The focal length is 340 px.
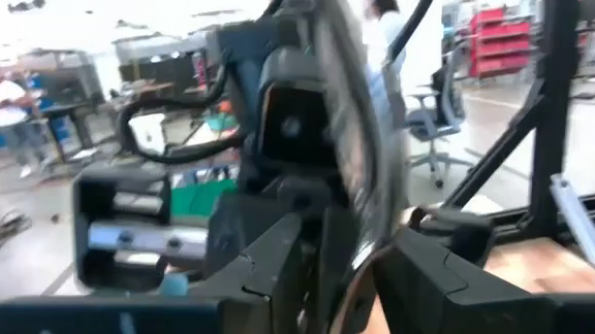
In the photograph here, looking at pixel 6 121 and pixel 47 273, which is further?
pixel 6 121

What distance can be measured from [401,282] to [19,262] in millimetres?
3370

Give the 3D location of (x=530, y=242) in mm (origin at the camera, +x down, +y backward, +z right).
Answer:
(125, -532, 382)

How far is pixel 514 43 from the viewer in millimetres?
4528

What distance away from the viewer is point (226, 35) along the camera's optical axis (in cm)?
19.4

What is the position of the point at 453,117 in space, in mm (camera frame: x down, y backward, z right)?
(-422, -2772, 1318)

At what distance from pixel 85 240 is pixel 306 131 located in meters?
0.106

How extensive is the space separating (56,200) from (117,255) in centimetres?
453.1

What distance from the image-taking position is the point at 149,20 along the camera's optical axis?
4.350 metres

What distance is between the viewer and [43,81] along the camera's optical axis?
4382mm

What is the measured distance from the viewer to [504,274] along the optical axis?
1.550ft

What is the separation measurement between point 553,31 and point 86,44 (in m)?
5.140

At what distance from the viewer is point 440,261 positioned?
0.070 metres

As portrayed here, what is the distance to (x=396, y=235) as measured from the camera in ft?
0.274

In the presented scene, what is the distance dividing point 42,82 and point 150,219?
5435 millimetres

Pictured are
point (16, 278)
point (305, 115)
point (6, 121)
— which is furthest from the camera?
point (6, 121)

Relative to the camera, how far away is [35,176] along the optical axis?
4.628 metres

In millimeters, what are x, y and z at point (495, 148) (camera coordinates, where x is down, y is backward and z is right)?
(-28, -498, 301)

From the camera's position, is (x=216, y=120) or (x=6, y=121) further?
(x=6, y=121)

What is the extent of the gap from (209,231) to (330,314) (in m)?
0.059

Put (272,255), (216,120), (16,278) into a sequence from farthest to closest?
(16,278) → (216,120) → (272,255)

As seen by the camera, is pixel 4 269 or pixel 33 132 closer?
pixel 4 269

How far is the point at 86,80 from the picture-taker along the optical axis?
4454mm
